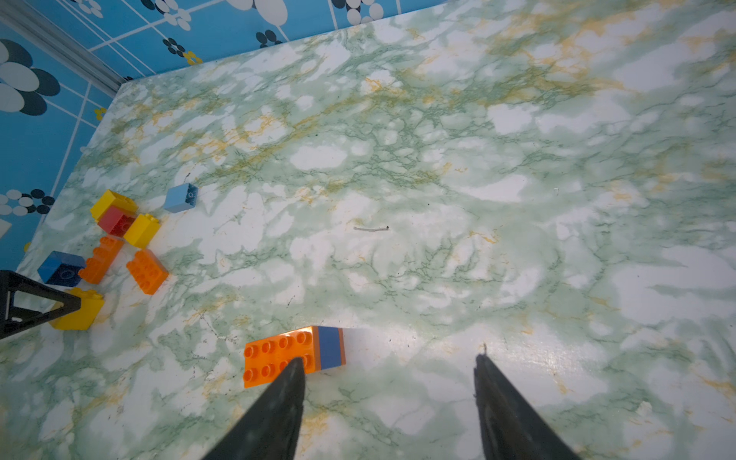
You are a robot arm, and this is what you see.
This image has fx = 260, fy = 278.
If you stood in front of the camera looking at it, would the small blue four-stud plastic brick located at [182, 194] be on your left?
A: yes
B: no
B
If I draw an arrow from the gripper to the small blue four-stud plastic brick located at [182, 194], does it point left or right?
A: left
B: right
A
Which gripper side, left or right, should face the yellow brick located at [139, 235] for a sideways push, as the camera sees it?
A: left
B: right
A
